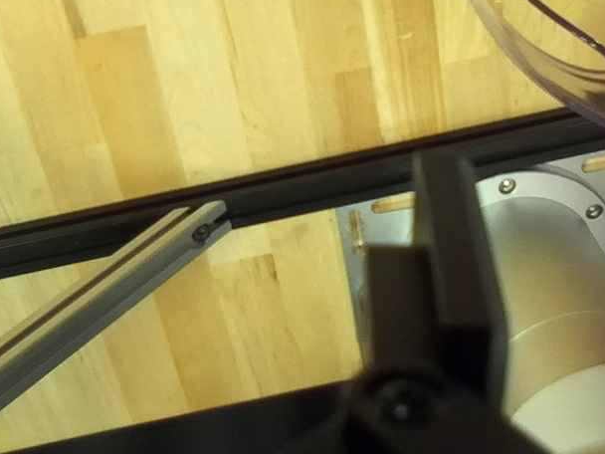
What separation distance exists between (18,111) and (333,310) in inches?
8.39

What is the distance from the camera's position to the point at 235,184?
1.867ft

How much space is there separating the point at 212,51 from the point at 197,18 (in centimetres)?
1.9

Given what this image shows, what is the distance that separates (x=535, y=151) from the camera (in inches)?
22.60

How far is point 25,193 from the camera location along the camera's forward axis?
559mm

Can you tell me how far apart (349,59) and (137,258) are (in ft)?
0.481

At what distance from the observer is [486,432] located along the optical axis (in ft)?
0.322

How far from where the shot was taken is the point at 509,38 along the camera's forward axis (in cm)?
30.6

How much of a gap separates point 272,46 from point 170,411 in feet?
0.803

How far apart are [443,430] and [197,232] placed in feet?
1.473

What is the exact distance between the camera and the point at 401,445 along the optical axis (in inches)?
3.82

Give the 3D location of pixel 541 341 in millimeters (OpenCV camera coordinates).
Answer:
(104, 50, 459)

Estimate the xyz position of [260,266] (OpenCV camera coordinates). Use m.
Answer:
(-0.024, 0.022, 0.600)

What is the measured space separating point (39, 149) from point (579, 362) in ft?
0.947

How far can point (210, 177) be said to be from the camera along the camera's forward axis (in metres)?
0.566

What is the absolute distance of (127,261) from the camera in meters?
0.523

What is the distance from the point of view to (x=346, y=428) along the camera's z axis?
0.105 meters

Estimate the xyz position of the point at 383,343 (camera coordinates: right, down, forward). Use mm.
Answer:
(9, 13, 115)
